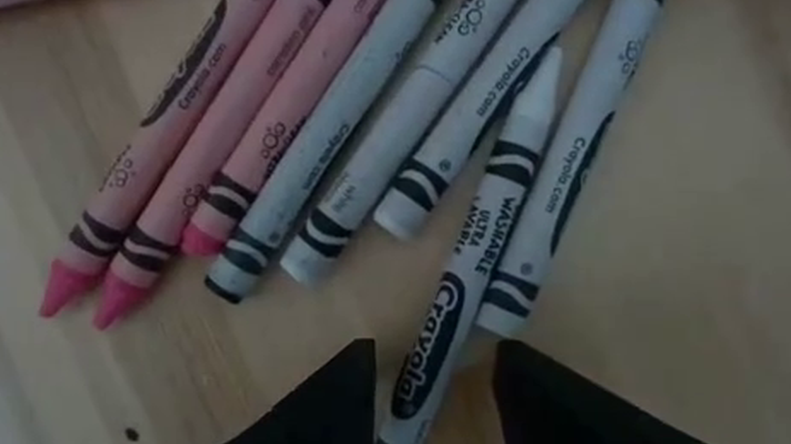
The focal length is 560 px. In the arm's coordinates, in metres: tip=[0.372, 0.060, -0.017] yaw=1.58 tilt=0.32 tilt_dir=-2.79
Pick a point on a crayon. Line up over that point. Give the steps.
Crayon: pixel (433, 361)
Going straight down, the gripper lands at: (444, 367)
Error right in the picture ≈ -0.002 m
Error up in the picture ≈ 0.004 m
Picture right, in the arm's axes = (cos(yaw), sin(yaw)) = (cos(1.58), sin(1.58)) = (-0.009, 1.000)
Picture up, in the arm's axes = (-sin(yaw), cos(yaw)) = (-1.000, -0.009)
Move = error right · picture right + error up · picture up = -0.002 · (-0.009, 1.000) + 0.004 · (-1.000, -0.009) = (-0.004, -0.002) m
Target = tip + move = (0.372, 0.060) + (-0.004, -0.002) = (0.368, 0.058) m
Length of the move = √((-0.004)² + (-0.002)²) = 0.004 m
Lined up to begin with (within 0.02 m)? 0.004 < 0.02, so yes
